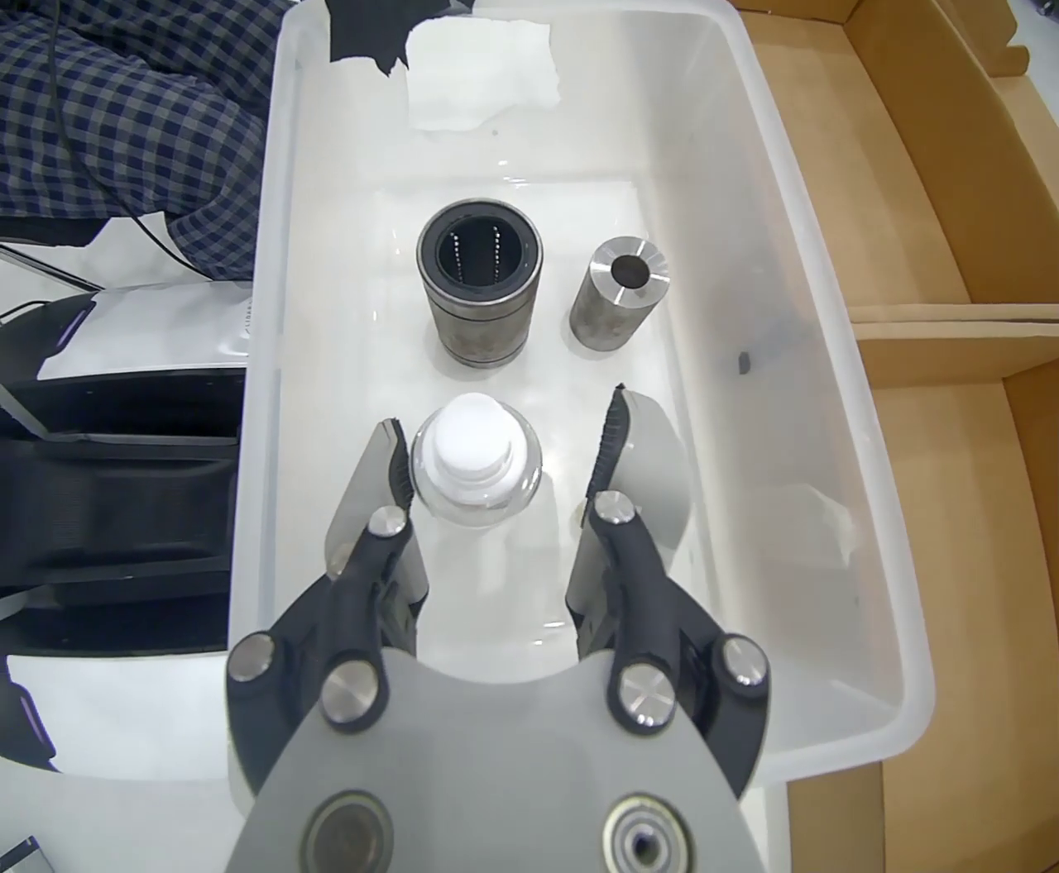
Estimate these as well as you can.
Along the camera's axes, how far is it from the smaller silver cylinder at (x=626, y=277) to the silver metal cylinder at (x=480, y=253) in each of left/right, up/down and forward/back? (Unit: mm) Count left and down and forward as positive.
(70, -10, -2)

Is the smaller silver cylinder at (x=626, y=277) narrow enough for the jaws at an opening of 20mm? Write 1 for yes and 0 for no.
0

